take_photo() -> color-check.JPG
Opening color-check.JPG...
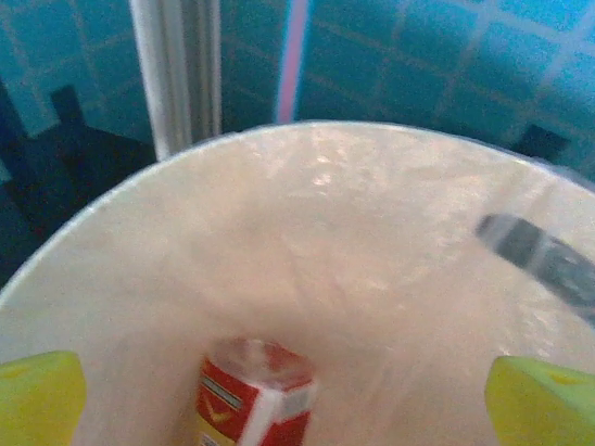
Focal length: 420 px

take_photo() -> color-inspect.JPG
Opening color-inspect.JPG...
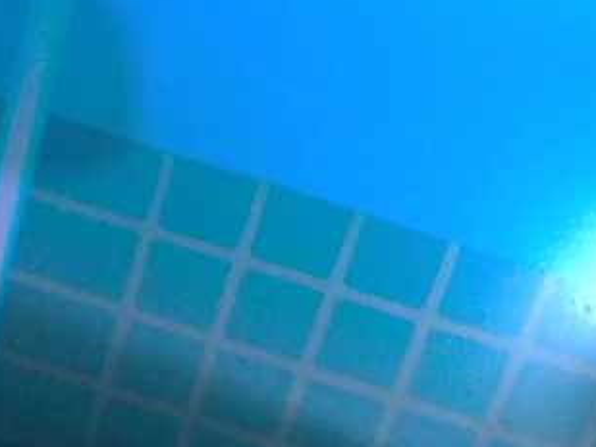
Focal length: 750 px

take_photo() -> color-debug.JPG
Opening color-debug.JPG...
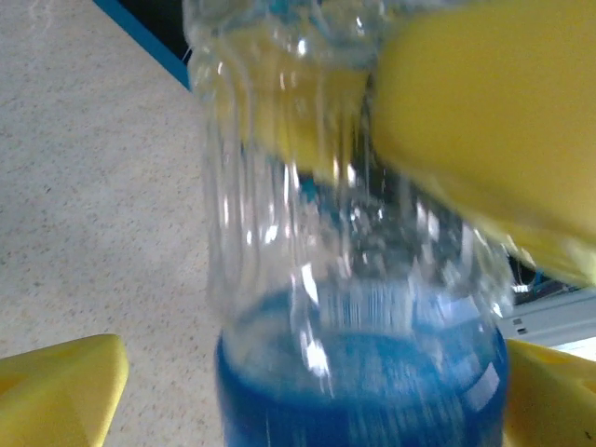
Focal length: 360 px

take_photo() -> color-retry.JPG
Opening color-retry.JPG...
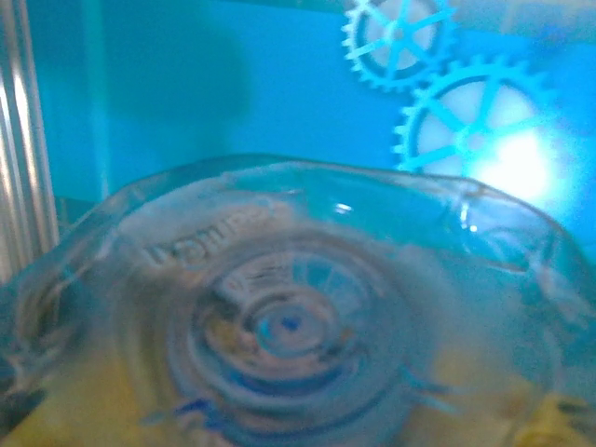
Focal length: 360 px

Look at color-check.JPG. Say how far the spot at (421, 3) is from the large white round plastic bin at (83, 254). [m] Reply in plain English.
The spot at (421, 3) and the large white round plastic bin at (83, 254) are 0.189 m apart.
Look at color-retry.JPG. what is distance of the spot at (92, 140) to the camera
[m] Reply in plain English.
Along the camera's viewing axis, the spot at (92, 140) is 0.340 m out.
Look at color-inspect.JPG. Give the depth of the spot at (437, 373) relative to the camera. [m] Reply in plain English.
The depth of the spot at (437, 373) is 0.299 m.
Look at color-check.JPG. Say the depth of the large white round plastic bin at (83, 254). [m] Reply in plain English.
The distance between the lens and the large white round plastic bin at (83, 254) is 0.132 m.
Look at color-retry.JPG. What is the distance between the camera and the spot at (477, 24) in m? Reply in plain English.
Relative to the camera, the spot at (477, 24) sits at a depth of 0.258 m.
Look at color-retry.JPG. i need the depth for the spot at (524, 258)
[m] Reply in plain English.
The spot at (524, 258) has a depth from the camera of 0.196 m.
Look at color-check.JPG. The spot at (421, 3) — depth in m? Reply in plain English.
The camera sees the spot at (421, 3) at a depth of 0.206 m.
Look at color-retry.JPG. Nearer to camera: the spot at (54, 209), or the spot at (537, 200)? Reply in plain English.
Between the spot at (54, 209) and the spot at (537, 200), the lens is nearest to the spot at (537, 200).
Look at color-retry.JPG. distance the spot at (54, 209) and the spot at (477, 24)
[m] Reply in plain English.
In the real scene, the spot at (54, 209) and the spot at (477, 24) are separated by 0.423 m, point to point.
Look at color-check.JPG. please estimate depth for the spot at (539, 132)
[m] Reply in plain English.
As far as I can tell, the spot at (539, 132) is 0.214 m from the camera.
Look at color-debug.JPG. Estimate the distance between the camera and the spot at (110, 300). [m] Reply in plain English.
The distance between the lens and the spot at (110, 300) is 0.334 m.
